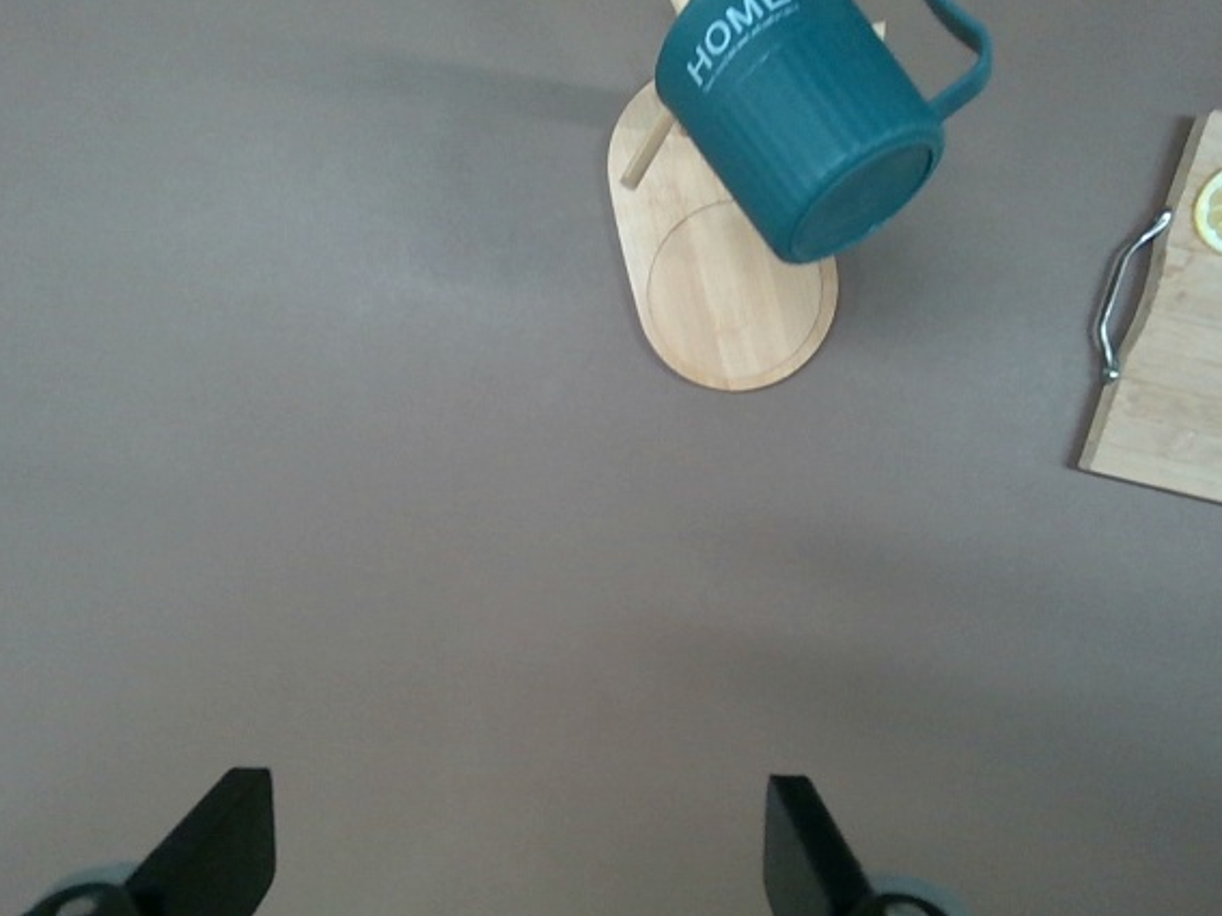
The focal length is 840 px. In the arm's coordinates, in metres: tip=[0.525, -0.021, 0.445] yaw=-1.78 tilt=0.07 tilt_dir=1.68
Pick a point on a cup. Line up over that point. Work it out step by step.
Cup: at (804, 108)
Where the gripper would land: (600, 524)
Gap right in the picture ≈ 0.090 m
Gap up in the picture ≈ 0.192 m
Picture right, in the arm's axes = (cos(yaw), sin(yaw)) = (cos(-1.78), sin(-1.78)) = (-0.208, -0.978)
Picture up, in the arm's axes = (-sin(yaw), cos(yaw)) = (0.978, -0.208)
Move = gap right × picture right + gap up × picture up = 0.090 × (-0.208, -0.978) + 0.192 × (0.978, -0.208) = (0.169, -0.128) m
Target = tip + move = (0.525, -0.021) + (0.169, -0.128) = (0.694, -0.149) m
Distance to move = √(0.169² + (-0.128)²) = 0.212 m
Already lined up (within 0.02 m)? 0.212 ≥ 0.02, so no
